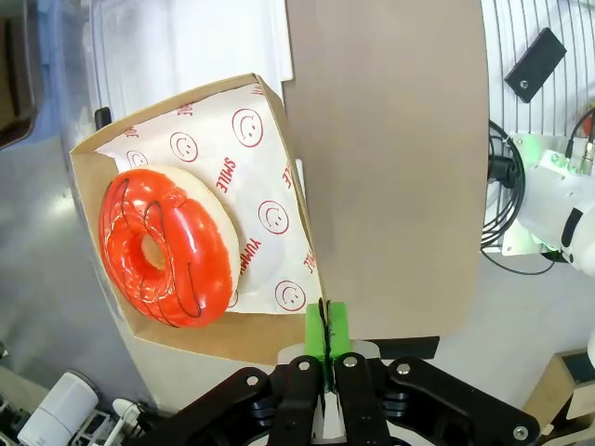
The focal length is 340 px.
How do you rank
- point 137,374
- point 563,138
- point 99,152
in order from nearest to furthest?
point 99,152, point 563,138, point 137,374

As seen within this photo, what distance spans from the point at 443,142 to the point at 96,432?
3292 mm

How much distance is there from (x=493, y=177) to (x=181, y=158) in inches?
20.88

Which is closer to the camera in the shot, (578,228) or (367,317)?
(578,228)

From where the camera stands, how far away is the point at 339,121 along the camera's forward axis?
41.0 centimetres

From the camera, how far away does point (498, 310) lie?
1332 mm

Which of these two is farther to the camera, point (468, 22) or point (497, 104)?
point (497, 104)

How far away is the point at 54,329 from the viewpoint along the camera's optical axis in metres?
2.097

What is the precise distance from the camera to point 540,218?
0.461 m

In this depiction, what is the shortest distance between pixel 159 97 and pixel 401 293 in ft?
1.503

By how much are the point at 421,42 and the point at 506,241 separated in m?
0.411

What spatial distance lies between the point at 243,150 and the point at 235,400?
0.105 m

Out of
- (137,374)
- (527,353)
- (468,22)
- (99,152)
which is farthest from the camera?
(137,374)

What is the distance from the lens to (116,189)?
15.3 centimetres

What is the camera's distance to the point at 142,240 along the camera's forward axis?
0.544ft

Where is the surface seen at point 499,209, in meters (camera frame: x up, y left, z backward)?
(0.033, -0.371, -0.538)

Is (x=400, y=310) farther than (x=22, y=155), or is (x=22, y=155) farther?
(x=22, y=155)

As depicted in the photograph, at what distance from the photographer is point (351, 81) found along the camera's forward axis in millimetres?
388

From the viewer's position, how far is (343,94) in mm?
395

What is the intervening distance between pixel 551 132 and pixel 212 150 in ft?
2.046

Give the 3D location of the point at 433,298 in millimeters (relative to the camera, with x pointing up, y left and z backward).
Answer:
(-112, -215, -490)

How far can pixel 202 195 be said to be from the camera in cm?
14.9

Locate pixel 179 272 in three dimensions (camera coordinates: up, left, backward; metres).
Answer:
(-0.021, 0.055, -0.151)
